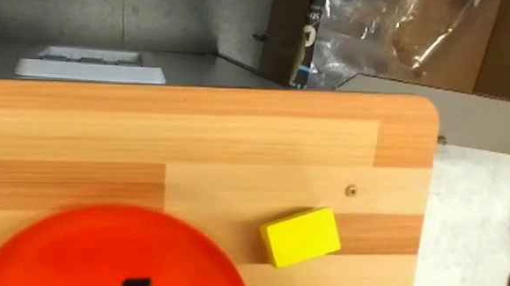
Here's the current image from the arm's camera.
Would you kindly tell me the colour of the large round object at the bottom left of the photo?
It is a bright red-orange.
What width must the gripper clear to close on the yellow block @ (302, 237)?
1.3 inches.
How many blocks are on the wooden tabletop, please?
There is one block on the tabletop.
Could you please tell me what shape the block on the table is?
The block is a rectangular box shape.
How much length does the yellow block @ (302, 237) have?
1.9 inches.
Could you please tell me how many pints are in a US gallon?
Eight pints.
